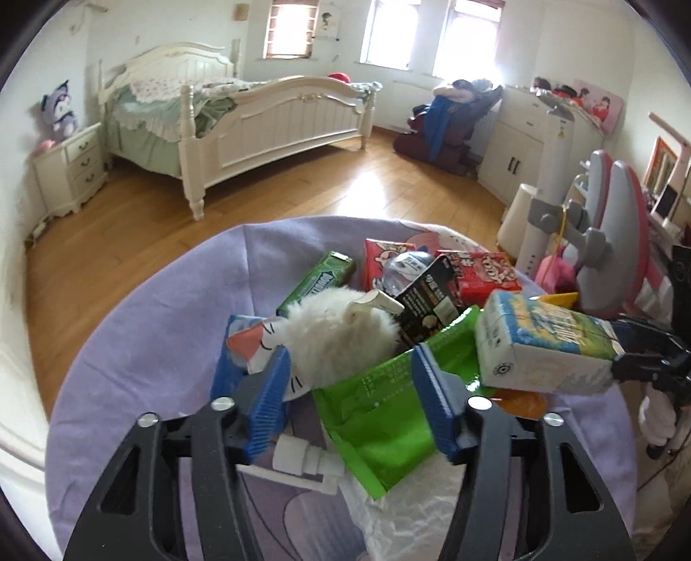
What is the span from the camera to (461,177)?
2.204 m

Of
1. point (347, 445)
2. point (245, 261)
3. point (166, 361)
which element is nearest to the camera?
point (347, 445)

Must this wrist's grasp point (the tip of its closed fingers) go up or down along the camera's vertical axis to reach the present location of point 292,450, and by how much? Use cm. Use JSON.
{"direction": "down", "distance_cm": 5.4}

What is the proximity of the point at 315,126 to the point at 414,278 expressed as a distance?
185.7 cm

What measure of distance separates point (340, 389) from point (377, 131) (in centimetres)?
350.0

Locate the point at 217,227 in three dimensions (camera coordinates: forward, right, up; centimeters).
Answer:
(116.0, -63.1, 29.9)

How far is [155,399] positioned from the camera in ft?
0.420

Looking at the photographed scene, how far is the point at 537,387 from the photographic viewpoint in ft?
0.421

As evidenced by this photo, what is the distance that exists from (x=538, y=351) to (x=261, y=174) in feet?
6.034

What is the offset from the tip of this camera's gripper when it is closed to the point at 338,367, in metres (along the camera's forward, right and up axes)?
(0.003, -0.004, -0.005)

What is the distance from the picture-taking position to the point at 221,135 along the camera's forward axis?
1044 mm

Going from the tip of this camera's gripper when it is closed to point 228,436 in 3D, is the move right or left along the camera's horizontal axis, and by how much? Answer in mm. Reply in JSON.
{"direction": "left", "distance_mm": 36}

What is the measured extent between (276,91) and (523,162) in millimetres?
1906

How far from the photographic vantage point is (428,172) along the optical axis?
82.76 inches

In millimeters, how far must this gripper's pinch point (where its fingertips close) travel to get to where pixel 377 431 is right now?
40

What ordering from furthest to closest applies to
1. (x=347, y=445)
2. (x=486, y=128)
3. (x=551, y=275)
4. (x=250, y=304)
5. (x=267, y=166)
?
(x=486, y=128) > (x=267, y=166) > (x=551, y=275) > (x=250, y=304) > (x=347, y=445)

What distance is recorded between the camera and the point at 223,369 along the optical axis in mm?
145

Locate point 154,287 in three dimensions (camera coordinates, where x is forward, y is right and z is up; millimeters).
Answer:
(181, -161, 1)

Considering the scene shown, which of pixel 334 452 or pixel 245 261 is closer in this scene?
pixel 334 452

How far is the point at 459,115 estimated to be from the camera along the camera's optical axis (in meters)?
1.884

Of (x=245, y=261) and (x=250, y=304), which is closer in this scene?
(x=250, y=304)

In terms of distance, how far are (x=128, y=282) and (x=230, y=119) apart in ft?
2.963

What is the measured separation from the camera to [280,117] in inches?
51.81

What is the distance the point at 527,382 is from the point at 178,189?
6.192 feet

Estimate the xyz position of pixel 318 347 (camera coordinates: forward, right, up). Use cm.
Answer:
(13.5, -1.5, -3.0)

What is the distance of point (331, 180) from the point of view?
1666mm

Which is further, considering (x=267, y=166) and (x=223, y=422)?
(x=267, y=166)
